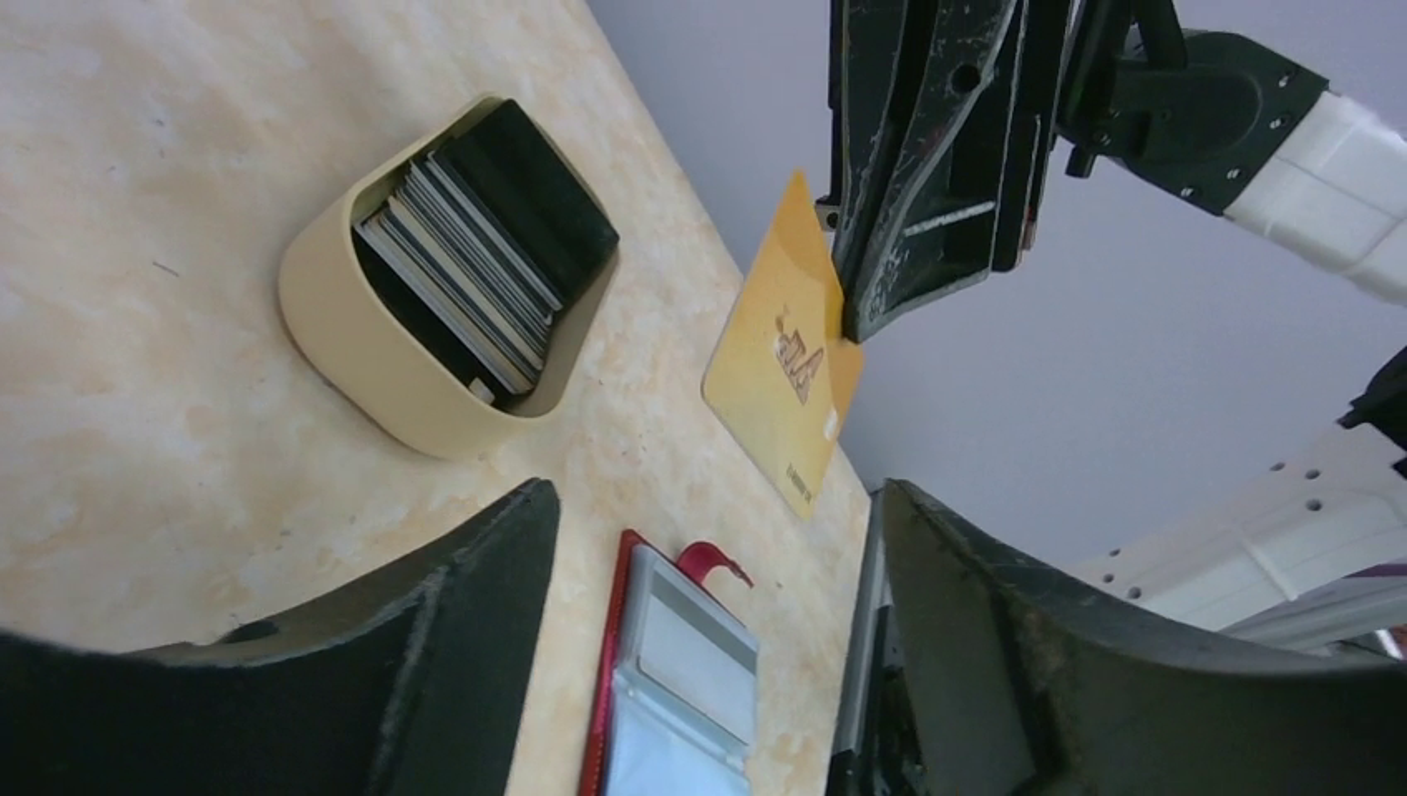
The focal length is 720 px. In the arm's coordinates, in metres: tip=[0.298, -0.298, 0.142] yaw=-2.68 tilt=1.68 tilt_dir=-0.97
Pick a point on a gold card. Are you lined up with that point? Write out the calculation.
Gold card: at (783, 368)
Going straight down, the gripper lands at: (348, 683)
Error right in the picture ≈ -0.001 m
Error up in the picture ≈ 0.024 m
Picture right, in the arm's axes = (cos(yaw), sin(yaw)) = (cos(-2.68), sin(-2.68)) = (-0.895, -0.445)
Picture up, in the arm's axes = (-sin(yaw), cos(yaw)) = (0.445, -0.895)
Move = error right × picture right + error up × picture up = -0.001 × (-0.895, -0.445) + 0.024 × (0.445, -0.895) = (0.012, -0.021) m
Target = tip + move = (0.298, -0.298) + (0.012, -0.021) = (0.310, -0.319) m
Length of the move = √(0.012² + (-0.021)²) = 0.024 m
Lined up (within 0.02 m)? 0.024 ≥ 0.02, so no
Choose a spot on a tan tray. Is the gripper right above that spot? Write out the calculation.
Tan tray: at (374, 360)
Going straight down, the gripper lands at: (348, 683)
Error right in the picture ≈ -0.046 m, after correcting for the viewing angle (in raw pixels, the point is right of the landing spot)
Error up in the picture ≈ 0.078 m
Picture right, in the arm's axes = (cos(yaw), sin(yaw)) = (cos(-2.68), sin(-2.68)) = (-0.895, -0.445)
Picture up, in the arm's axes = (-sin(yaw), cos(yaw)) = (0.445, -0.895)
Move = error right × picture right + error up × picture up = -0.046 × (-0.895, -0.445) + 0.078 × (0.445, -0.895) = (0.076, -0.049) m
Target = tip + move = (0.298, -0.298) + (0.076, -0.049) = (0.374, -0.347) m
Length of the move = √(0.076² + (-0.049)²) = 0.090 m
Lined up (within 0.02 m)? 0.090 ≥ 0.02, so no
